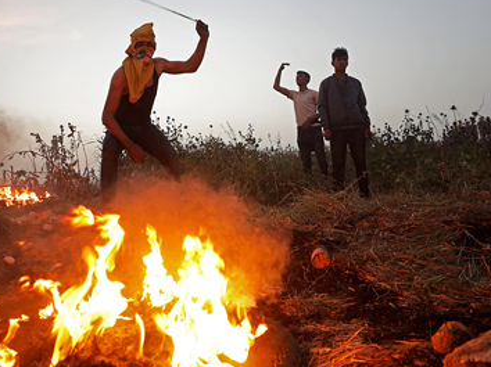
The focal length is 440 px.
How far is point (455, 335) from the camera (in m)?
2.328
